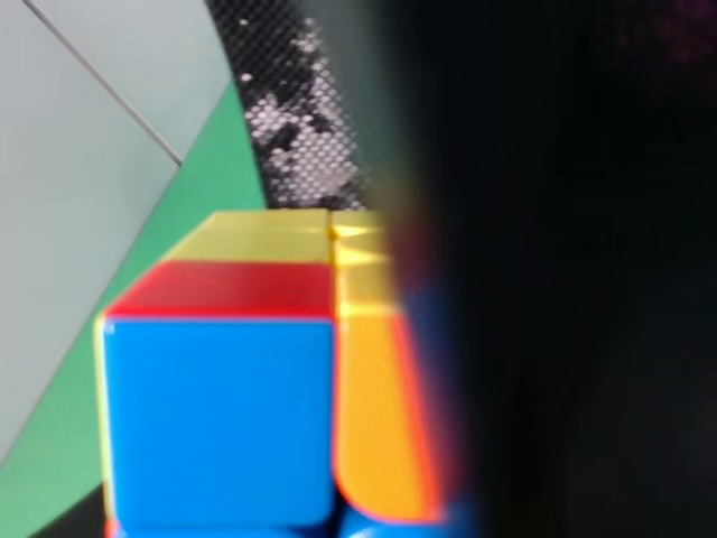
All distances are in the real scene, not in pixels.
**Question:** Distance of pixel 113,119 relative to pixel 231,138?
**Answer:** Roughly 9.6 cm

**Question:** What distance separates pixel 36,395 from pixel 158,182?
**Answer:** Roughly 19.4 cm

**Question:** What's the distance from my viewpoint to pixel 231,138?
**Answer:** Roughly 58.9 cm

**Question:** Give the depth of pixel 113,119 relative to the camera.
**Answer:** Roughly 54.1 cm

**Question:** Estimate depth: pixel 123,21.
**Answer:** Roughly 53.5 cm

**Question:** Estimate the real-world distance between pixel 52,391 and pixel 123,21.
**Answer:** Roughly 28.9 cm

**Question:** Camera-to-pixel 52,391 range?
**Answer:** Roughly 52.0 cm

